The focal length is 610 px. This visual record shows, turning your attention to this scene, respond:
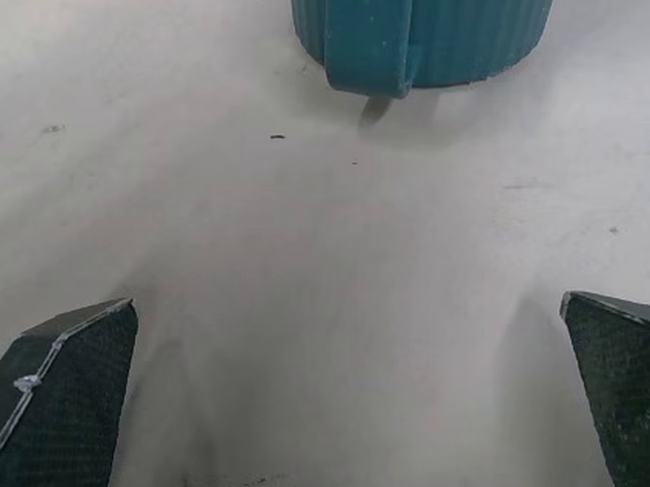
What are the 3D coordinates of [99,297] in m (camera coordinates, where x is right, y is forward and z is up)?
(-0.044, 0.116, -0.010)

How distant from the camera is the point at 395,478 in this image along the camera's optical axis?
0.09 meters

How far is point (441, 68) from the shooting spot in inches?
6.08

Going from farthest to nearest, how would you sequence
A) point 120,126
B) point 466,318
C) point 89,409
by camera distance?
point 120,126 > point 466,318 > point 89,409

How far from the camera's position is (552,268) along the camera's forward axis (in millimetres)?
118

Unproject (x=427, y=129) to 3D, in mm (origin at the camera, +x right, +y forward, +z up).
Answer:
(24, 147, 27)

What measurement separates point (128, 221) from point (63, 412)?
0.07 m

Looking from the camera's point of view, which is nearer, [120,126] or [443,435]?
[443,435]

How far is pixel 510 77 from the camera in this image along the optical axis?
16.0 centimetres

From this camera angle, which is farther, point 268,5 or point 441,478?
point 268,5

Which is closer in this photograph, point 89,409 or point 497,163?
point 89,409

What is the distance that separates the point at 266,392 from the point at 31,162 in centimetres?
8.8

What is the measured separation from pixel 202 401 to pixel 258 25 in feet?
0.41

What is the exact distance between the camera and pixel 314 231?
0.13m

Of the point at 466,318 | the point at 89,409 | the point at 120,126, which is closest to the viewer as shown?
the point at 89,409

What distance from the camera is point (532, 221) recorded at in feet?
0.41

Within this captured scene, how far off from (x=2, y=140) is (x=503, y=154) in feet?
0.41

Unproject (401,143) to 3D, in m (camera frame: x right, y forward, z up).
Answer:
(0.018, 0.144, 0.023)

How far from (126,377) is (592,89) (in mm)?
130

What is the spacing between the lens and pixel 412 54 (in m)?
0.14

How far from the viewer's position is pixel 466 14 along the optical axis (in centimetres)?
14.2

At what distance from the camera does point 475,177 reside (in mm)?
136

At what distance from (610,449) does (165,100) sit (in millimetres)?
129
